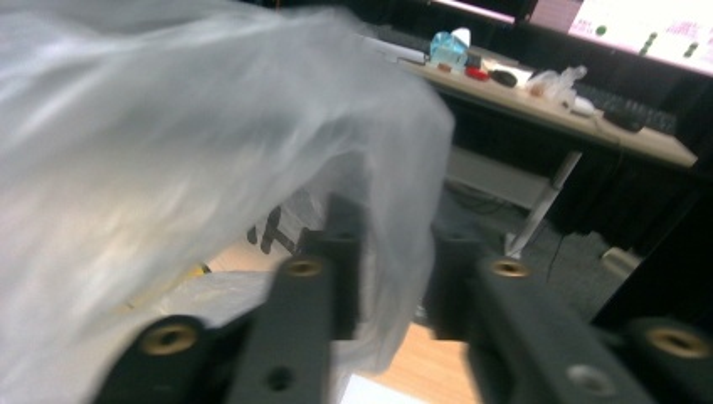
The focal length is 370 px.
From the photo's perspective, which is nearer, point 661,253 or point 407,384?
point 407,384

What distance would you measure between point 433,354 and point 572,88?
1114mm

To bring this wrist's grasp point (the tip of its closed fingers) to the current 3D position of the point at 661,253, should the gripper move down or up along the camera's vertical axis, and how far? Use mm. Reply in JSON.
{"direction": "down", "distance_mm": 126}

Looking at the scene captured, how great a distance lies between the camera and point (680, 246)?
906mm

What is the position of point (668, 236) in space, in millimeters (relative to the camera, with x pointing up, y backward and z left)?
(-87, -912, -786)

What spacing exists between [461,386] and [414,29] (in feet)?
4.887

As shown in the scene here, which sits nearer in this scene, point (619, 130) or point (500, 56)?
point (619, 130)

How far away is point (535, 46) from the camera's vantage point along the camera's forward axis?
1493 mm

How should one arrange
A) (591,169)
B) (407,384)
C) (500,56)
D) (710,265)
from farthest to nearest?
(591,169) → (500,56) → (710,265) → (407,384)

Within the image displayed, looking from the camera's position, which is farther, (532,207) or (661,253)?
(532,207)

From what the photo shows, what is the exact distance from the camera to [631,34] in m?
1.096

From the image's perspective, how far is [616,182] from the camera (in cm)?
172.3

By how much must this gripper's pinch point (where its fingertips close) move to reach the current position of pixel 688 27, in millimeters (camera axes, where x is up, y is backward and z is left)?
(498, -917, -931)

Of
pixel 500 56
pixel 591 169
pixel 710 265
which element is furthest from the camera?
pixel 591 169

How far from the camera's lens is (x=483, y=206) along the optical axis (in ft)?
6.298

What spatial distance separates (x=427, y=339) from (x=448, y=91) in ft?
2.215

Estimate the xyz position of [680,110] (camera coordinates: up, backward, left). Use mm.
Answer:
(380, -1507, -1347)

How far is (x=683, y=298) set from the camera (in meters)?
0.951

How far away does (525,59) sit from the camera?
60.30 inches

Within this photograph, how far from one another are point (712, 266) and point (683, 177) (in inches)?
10.18

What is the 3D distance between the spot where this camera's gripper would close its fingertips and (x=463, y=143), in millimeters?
1521

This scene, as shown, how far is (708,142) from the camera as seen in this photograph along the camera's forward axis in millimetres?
1537

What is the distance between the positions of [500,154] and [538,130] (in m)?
0.692

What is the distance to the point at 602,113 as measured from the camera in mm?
1044

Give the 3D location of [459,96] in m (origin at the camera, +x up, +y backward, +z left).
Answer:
(0.257, -0.895, -0.255)

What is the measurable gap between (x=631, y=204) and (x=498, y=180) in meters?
0.766
